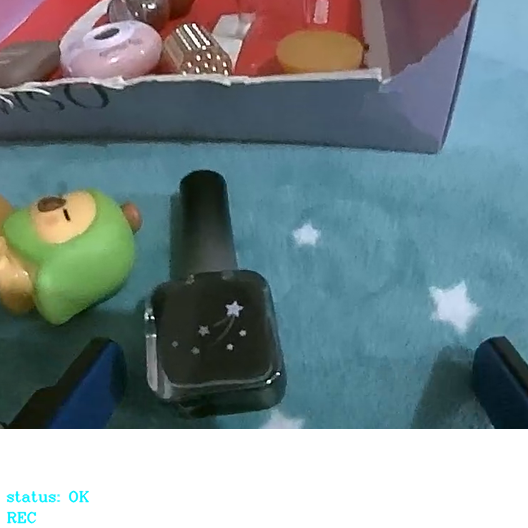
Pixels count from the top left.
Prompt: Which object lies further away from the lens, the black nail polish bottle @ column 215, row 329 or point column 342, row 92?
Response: point column 342, row 92

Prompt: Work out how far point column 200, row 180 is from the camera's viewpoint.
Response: 14.4 centimeters

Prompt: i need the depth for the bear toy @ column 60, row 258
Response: 11.0 centimeters

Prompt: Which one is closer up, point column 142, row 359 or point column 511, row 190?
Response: point column 142, row 359

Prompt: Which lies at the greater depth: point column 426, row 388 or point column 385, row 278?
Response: point column 385, row 278

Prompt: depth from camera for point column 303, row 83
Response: 13.5 centimeters

